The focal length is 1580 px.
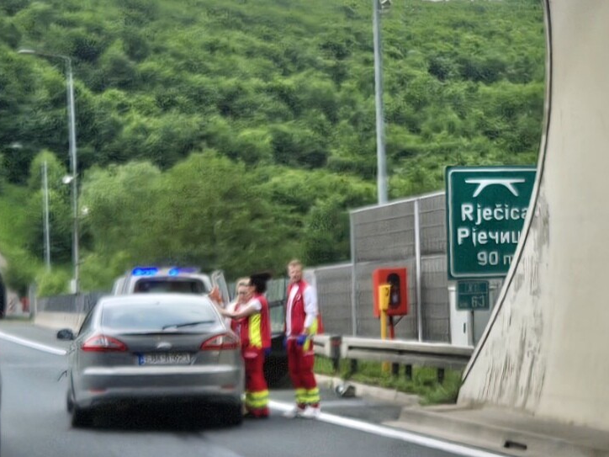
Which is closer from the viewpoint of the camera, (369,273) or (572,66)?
(572,66)

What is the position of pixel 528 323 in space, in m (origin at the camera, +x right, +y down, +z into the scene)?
(2.05, 0.87, 14.42)

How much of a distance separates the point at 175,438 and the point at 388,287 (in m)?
9.74

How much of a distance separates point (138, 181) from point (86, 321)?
197ft

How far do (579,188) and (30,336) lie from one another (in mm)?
40745

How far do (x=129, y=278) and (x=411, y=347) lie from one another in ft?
21.2

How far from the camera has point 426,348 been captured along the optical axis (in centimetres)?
1857

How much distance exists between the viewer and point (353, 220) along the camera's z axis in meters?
29.8

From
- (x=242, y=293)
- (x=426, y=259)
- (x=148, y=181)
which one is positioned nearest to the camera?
(x=242, y=293)

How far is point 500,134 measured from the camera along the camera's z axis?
242 feet

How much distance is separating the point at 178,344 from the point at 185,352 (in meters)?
0.10

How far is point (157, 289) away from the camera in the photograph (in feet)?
78.1

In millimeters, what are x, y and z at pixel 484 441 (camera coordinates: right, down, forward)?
(1509, 1780, 13201)

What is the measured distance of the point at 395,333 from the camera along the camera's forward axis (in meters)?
27.9

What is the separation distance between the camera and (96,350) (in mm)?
15303

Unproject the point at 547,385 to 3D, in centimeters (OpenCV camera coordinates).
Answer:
(214, 139, 1395)

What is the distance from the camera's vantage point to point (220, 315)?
1635cm

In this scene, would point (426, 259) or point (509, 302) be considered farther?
point (426, 259)

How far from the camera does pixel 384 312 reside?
24.0m

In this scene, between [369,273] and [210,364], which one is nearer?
[210,364]

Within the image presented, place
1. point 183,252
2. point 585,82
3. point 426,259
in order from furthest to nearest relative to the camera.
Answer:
point 183,252 > point 426,259 > point 585,82

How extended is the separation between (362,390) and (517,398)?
19.2 ft

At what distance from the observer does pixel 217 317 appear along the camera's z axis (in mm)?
15967
